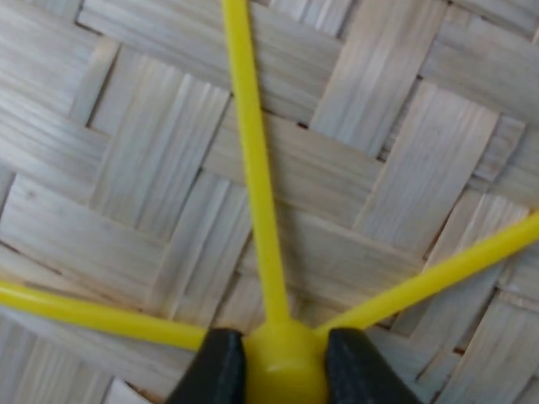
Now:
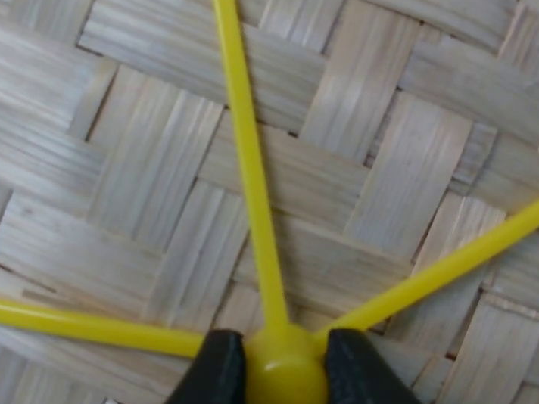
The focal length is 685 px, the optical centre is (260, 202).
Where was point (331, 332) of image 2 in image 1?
on the gripper
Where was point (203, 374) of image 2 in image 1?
on the gripper
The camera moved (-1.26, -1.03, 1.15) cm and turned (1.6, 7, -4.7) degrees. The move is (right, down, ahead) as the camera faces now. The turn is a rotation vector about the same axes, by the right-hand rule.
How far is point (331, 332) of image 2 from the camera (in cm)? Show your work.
Same point in image 1: it moves with the camera, so can't triangulate
Depth ≈ 11.2 cm
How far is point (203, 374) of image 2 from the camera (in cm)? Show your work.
Same point in image 1: it moves with the camera, so can't triangulate
Depth ≈ 9.7 cm
